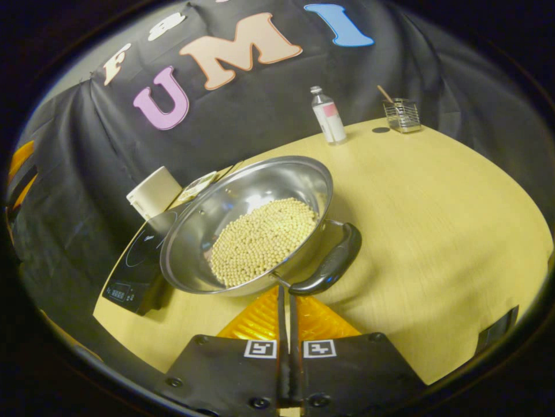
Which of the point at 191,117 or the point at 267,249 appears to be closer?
the point at 267,249

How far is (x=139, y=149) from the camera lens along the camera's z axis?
2.202 ft

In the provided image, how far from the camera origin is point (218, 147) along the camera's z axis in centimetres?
65.5

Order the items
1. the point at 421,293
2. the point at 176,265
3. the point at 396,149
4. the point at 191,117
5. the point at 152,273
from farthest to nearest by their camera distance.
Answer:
the point at 191,117 > the point at 396,149 > the point at 152,273 > the point at 176,265 > the point at 421,293

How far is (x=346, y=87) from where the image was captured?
17.63 inches

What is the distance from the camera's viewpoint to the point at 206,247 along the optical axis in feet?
0.915

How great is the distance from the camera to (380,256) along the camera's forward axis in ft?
0.529

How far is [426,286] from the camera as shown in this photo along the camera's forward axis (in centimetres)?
11.0

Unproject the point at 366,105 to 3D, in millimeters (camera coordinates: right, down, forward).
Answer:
(288, -390, 477)

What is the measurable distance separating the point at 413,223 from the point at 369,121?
517mm

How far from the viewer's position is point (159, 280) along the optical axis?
23.1cm

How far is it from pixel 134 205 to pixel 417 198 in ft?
2.640

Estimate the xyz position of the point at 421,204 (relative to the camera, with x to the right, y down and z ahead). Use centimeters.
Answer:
(18.2, -0.8, 18.4)

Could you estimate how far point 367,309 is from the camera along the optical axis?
0.124 meters

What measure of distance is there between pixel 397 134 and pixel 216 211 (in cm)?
46.5

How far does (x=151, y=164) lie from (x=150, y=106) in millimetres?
317

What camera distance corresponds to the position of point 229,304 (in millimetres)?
187

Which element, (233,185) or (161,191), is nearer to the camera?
(233,185)

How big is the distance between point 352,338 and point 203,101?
0.753 metres

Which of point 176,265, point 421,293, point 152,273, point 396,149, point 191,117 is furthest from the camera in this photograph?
point 191,117

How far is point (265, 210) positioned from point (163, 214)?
0.316m

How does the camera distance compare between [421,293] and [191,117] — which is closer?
[421,293]

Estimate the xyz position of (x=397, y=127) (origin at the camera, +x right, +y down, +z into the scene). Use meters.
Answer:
(0.299, -0.236, 0.355)
